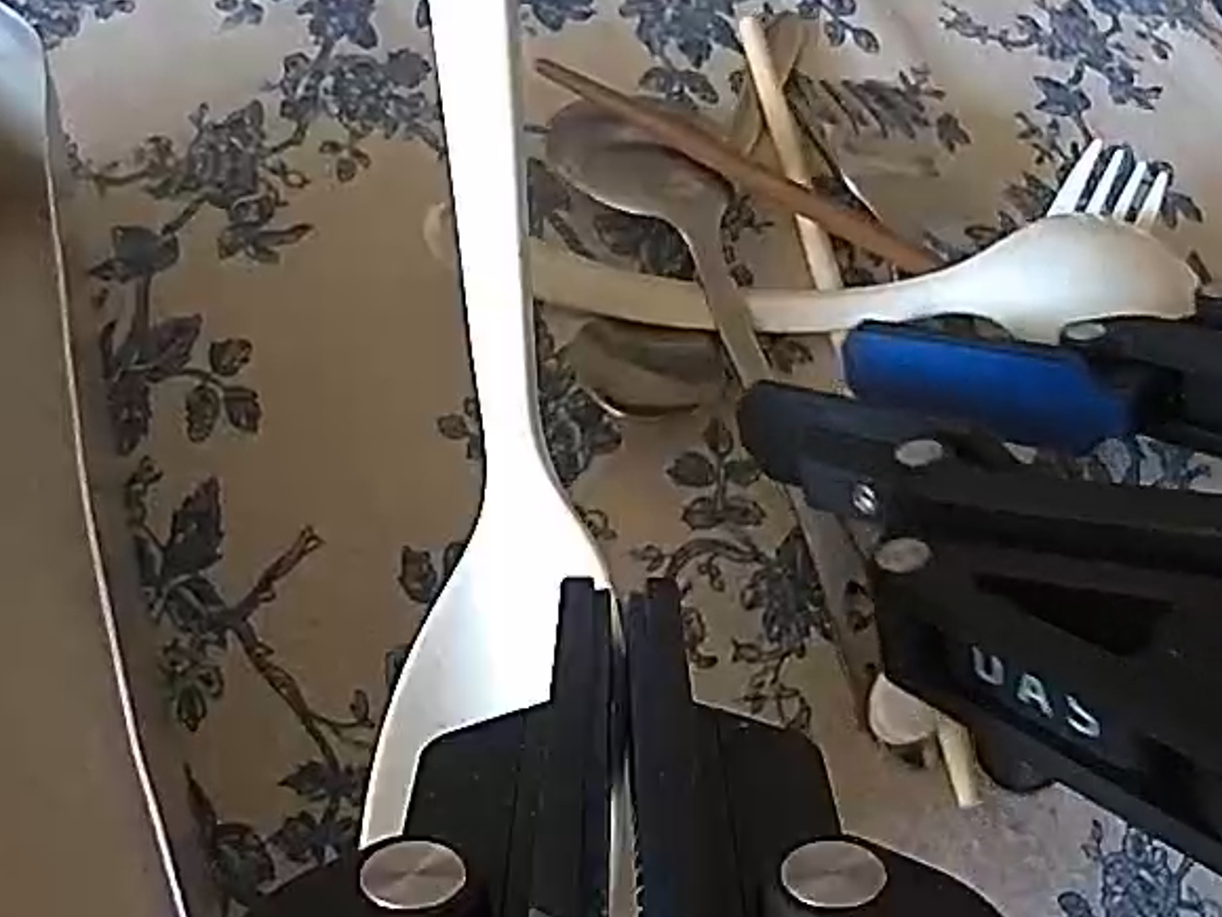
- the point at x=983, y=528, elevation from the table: 64 millimetres.
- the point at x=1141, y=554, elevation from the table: 78 millimetres.
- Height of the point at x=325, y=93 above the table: 0 millimetres.
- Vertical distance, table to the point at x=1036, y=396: 41 millimetres.
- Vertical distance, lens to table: 205 millimetres.
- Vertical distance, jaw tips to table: 82 millimetres.
